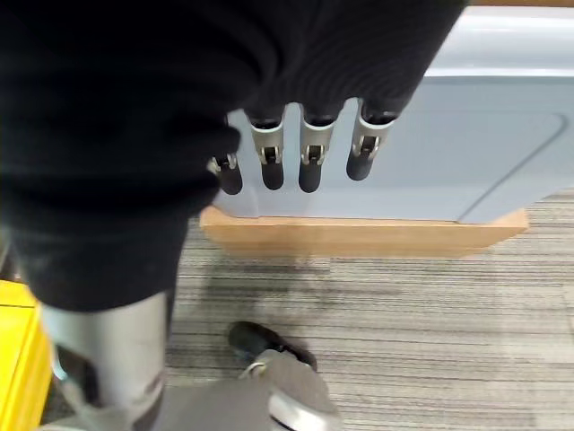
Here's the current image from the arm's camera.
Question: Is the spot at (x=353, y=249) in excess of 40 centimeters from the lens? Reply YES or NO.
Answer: YES.

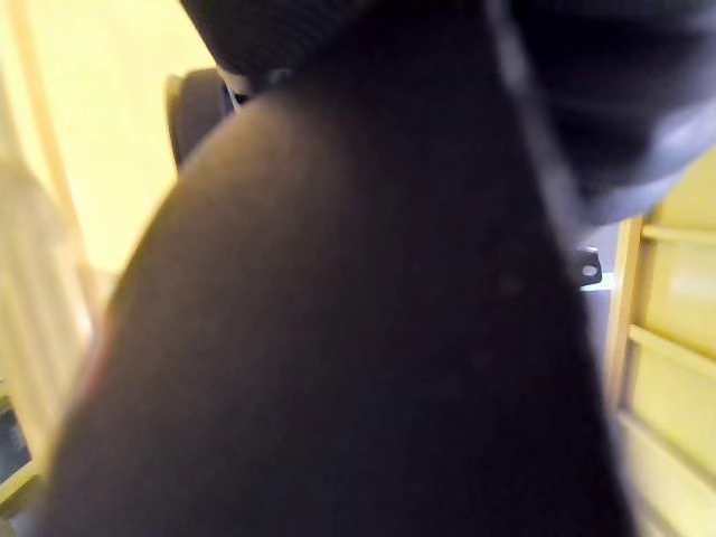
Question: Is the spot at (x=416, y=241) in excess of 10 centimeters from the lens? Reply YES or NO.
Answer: NO.

